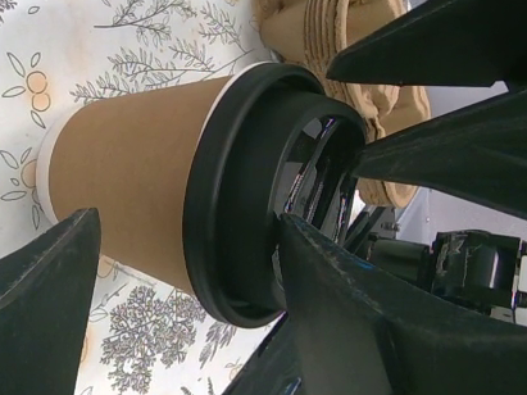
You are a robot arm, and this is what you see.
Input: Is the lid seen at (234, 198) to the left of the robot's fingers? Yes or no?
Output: no
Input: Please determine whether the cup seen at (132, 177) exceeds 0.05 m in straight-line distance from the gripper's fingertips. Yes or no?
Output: no
